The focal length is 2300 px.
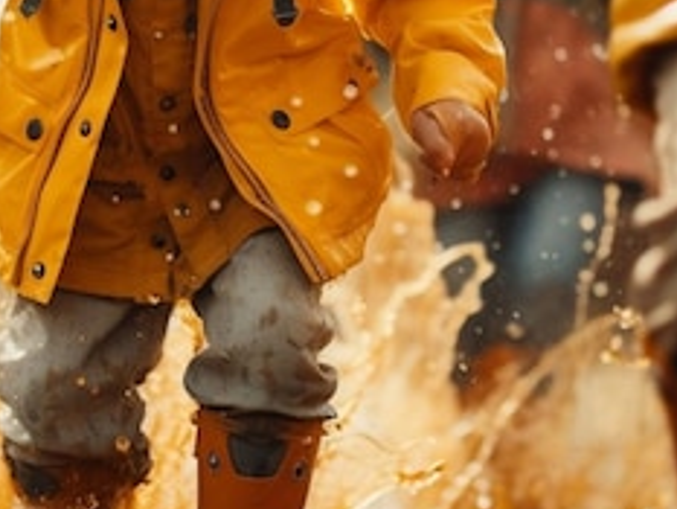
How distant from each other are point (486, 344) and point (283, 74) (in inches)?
82.1

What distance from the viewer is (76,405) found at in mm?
2804

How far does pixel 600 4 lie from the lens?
491 centimetres

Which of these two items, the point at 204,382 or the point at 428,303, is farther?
the point at 428,303

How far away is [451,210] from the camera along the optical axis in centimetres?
479

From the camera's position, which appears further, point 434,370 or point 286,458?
point 434,370

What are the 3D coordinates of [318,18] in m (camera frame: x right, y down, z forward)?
(-0.02, -0.29, 2.81)

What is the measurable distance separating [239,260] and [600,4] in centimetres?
236

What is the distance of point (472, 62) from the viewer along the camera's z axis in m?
2.70

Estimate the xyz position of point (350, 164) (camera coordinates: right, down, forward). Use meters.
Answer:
(0.01, -0.11, 2.76)

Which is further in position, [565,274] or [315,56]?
[565,274]

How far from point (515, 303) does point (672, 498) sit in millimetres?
692

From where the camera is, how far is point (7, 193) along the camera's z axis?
276 centimetres

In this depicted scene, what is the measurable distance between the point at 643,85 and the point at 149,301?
881 millimetres

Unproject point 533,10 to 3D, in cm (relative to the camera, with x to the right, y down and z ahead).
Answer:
(41, -51, 484)

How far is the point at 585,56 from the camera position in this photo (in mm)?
4846

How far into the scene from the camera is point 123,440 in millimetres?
2872

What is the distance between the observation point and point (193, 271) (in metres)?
2.77

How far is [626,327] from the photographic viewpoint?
469cm

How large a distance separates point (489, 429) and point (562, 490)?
0.79 feet

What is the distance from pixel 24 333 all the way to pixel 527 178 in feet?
6.82
